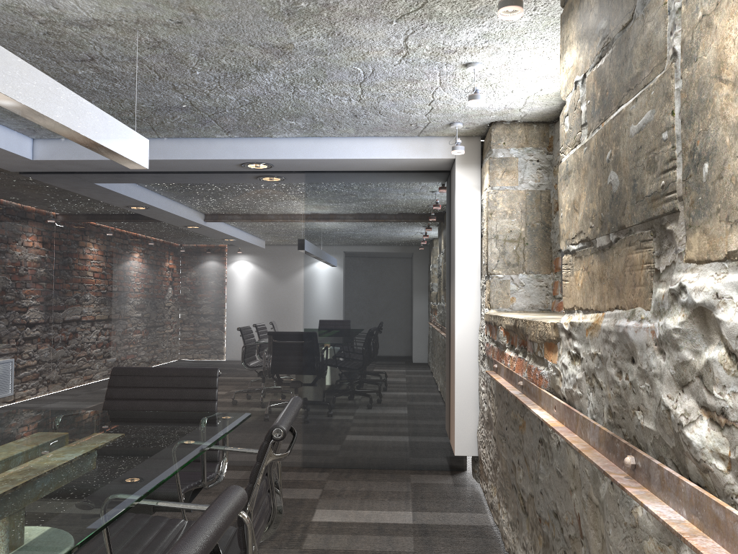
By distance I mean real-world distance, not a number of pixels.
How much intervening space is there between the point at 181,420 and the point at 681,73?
6.04ft

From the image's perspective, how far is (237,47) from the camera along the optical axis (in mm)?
2589

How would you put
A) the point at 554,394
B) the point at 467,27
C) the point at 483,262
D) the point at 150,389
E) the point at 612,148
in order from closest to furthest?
the point at 612,148
the point at 554,394
the point at 467,27
the point at 150,389
the point at 483,262

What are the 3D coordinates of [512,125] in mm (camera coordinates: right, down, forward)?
(815, -855, 3621)

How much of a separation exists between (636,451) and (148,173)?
3.97 metres

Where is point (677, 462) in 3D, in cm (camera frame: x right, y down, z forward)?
(54, 32, 112)

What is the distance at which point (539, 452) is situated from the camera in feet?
7.19

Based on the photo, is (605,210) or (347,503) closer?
(605,210)

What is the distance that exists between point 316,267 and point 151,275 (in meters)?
1.16

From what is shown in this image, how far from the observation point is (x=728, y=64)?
0.95 meters

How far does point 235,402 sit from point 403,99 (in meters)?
2.36

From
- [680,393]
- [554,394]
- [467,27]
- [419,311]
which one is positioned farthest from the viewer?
[419,311]

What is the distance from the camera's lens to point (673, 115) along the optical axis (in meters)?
1.13

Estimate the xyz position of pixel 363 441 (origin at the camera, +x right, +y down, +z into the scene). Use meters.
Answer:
(-0.04, 1.10, 4.29)

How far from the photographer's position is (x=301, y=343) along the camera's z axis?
14.3ft

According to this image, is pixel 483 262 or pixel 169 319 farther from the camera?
pixel 169 319

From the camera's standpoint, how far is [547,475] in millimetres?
2084

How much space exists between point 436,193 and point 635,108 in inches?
119

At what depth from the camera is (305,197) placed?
4.37 metres

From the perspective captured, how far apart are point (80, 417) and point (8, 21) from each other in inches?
58.1

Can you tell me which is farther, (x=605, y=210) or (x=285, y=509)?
(x=285, y=509)

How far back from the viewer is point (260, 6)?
7.30 ft

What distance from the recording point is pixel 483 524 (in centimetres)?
324
